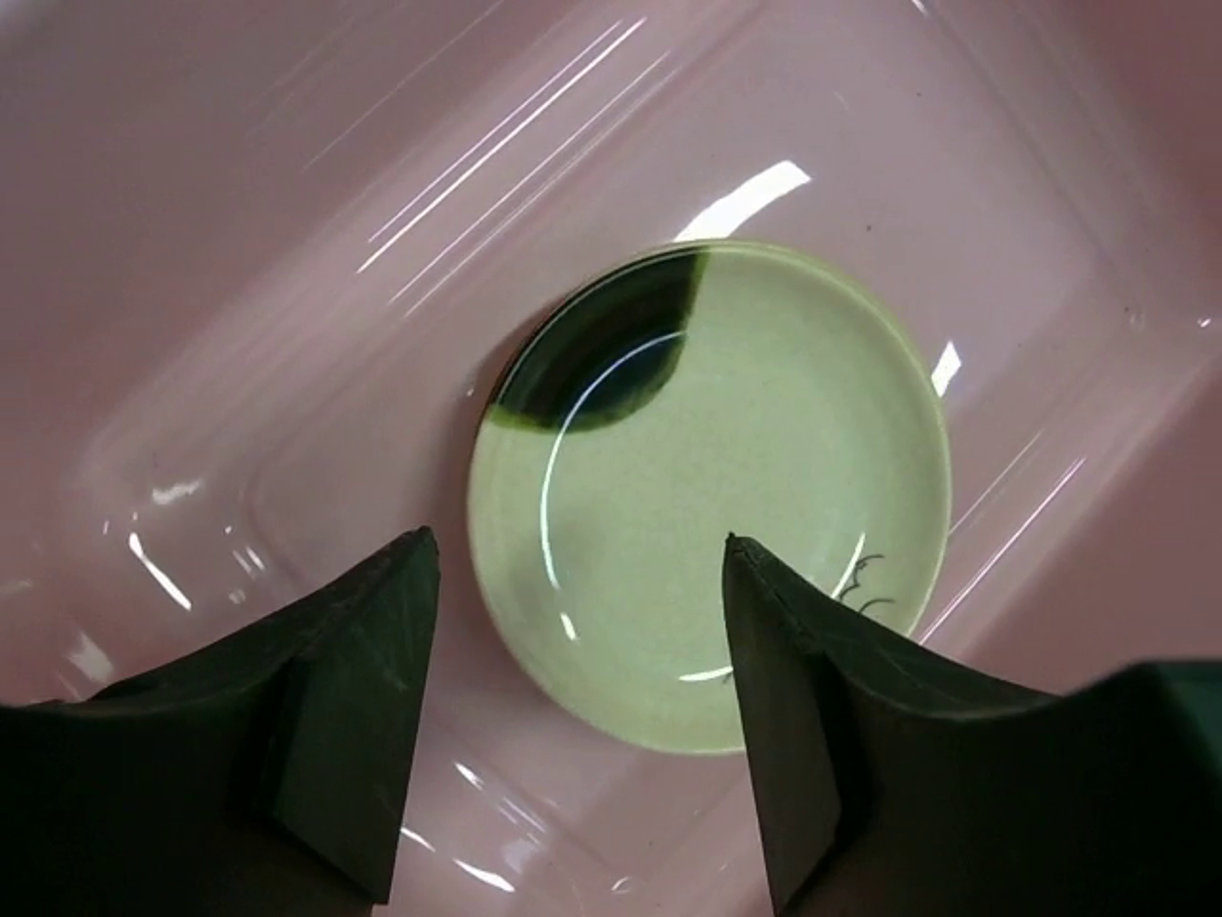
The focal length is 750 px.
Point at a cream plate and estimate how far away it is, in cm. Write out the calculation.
Position in the image: (718, 390)
Edges: (500, 629), (910, 345)
Span in pixels = sqrt((910 - 500)^2 + (629 - 345)^2) = 499 px
Actual span: about 15.5 cm
Depth = focal length * actual span / span in pixels = 750 * 15.5 / 499 = 23.3 cm
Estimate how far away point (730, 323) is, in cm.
23.0
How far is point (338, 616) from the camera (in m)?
0.10
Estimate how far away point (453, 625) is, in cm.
24.9
